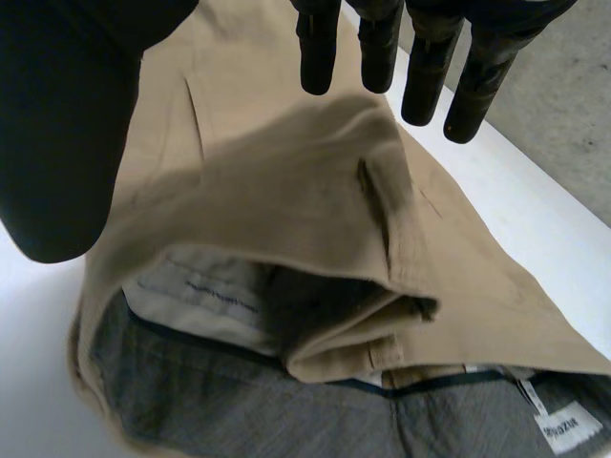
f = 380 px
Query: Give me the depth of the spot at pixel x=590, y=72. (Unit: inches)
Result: 23.5 in.
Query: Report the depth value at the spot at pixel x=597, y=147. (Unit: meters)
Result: 0.620 m.
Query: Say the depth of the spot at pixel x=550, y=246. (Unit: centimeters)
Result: 43.1 cm.
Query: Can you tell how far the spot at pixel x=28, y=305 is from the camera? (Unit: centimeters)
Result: 25.8 cm.
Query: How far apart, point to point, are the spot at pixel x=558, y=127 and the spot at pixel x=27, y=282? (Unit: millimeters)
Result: 772 mm.
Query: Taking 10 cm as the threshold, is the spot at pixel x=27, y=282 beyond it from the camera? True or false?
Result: True.
